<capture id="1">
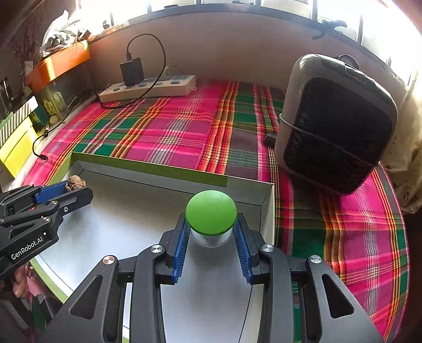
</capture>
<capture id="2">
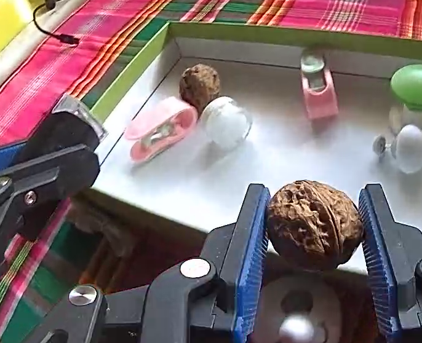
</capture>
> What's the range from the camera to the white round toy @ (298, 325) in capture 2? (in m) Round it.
0.14
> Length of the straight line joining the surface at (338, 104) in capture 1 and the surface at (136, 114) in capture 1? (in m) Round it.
0.31
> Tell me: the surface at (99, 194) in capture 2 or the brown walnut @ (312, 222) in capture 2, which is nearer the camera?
brown walnut @ (312, 222) in capture 2
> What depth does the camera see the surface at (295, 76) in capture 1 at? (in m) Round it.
0.11
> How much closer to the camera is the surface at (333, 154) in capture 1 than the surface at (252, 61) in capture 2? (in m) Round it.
0.16
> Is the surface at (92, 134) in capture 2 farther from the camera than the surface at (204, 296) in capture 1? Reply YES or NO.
YES.
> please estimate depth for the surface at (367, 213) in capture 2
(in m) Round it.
0.10
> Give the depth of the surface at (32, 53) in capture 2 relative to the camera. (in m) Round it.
0.41
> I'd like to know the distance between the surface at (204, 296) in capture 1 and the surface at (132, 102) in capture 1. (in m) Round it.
0.36
